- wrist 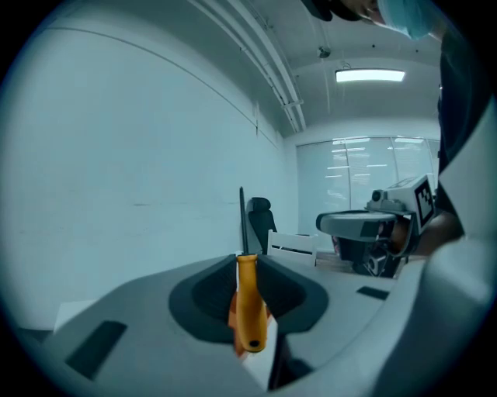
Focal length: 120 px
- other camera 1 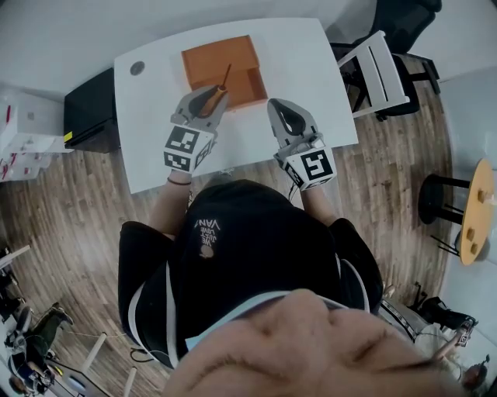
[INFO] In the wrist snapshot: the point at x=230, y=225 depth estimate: 102.2cm
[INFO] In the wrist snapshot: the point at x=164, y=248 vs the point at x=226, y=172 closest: the point at x=164, y=248
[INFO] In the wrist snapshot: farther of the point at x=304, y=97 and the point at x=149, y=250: the point at x=304, y=97
